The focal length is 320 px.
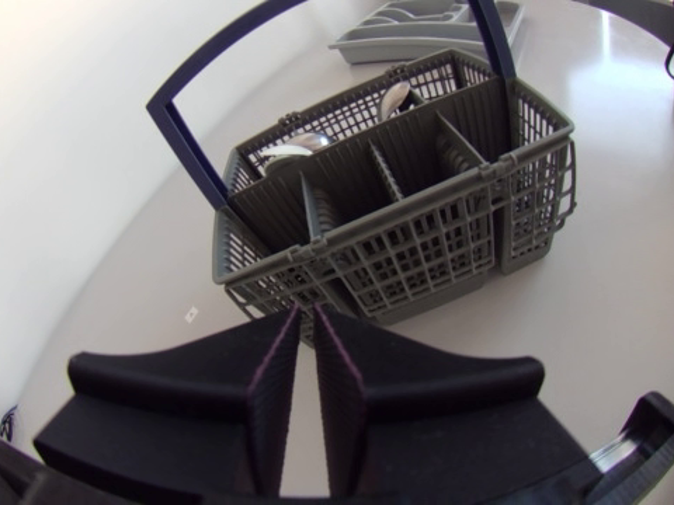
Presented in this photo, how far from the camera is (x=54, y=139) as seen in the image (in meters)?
0.397

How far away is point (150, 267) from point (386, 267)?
400mm

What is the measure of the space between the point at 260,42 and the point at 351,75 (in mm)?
346

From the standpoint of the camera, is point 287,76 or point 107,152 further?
point 287,76

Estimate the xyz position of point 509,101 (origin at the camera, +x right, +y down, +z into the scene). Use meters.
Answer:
(0.123, -0.101, 0.180)

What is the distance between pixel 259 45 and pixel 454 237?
0.783 m

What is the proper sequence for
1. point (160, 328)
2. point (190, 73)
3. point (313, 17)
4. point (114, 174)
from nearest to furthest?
point (190, 73) < point (160, 328) < point (114, 174) < point (313, 17)

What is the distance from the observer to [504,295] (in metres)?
0.214

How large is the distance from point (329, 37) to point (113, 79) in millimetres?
693

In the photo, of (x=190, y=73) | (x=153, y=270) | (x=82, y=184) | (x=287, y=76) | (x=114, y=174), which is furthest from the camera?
(x=287, y=76)

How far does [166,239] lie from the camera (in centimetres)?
45.8

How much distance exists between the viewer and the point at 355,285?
18.5cm

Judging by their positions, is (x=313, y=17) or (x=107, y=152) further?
(x=313, y=17)

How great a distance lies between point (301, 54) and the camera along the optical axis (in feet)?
2.563

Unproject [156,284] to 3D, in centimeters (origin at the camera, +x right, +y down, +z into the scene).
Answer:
(-25.5, 4.9, 40.0)

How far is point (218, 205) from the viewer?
205 millimetres

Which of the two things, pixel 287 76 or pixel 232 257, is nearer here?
pixel 232 257

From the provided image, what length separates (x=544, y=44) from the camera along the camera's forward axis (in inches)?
14.50

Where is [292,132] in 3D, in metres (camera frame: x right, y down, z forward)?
(-0.037, -0.103, 0.257)

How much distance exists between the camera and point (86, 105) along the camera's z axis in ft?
1.406

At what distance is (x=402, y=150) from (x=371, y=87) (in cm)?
8.0

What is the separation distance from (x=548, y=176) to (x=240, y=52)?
769 millimetres

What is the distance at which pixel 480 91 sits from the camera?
18.0 centimetres
